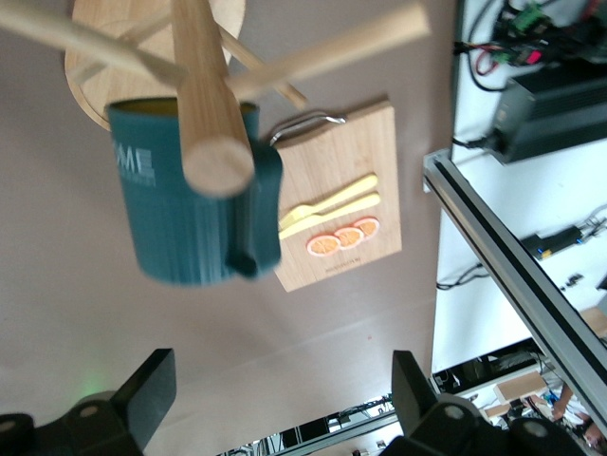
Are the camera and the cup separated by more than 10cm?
yep
